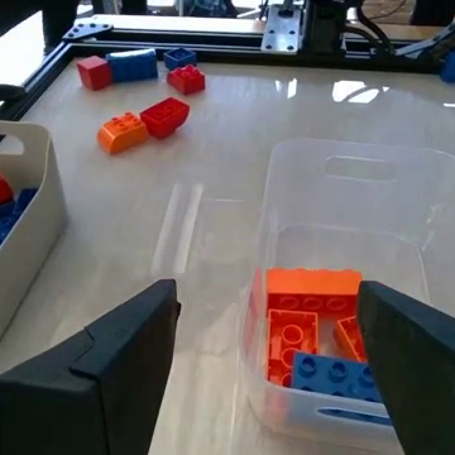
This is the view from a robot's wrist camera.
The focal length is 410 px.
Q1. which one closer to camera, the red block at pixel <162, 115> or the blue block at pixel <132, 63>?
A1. Pretty sure it's the red block.

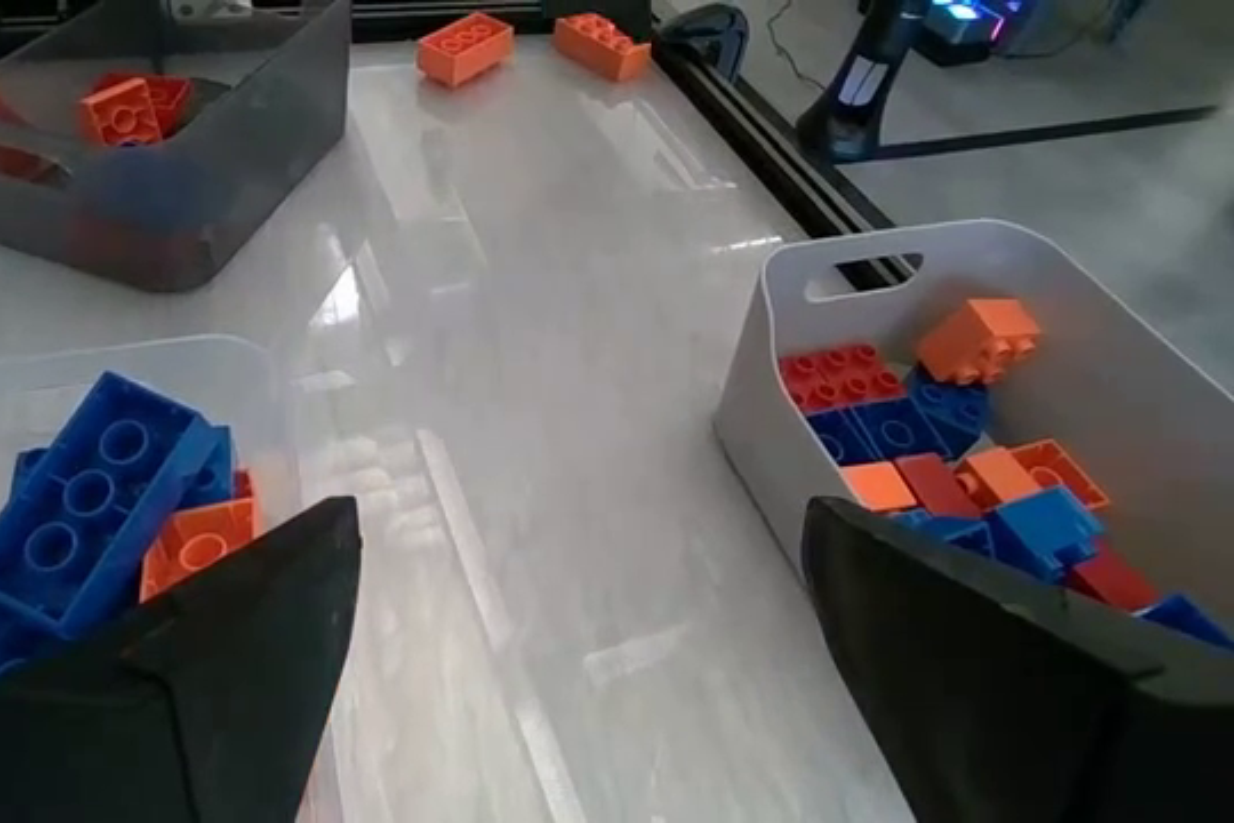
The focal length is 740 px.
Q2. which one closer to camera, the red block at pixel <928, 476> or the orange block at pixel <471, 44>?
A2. Pretty sure it's the red block.

